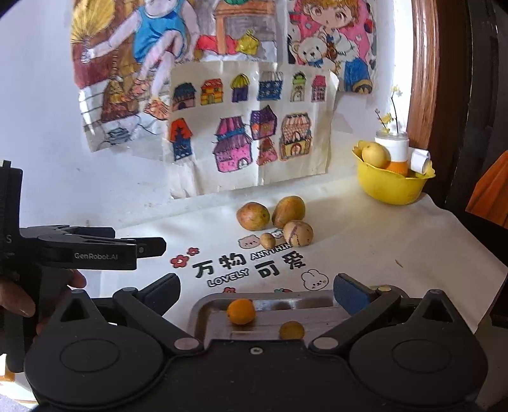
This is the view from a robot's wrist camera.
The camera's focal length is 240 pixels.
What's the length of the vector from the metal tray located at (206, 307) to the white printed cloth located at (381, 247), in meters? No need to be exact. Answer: 0.32
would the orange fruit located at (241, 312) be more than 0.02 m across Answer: yep
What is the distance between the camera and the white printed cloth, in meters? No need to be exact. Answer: 0.39
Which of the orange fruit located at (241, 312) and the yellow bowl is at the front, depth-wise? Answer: orange fruit
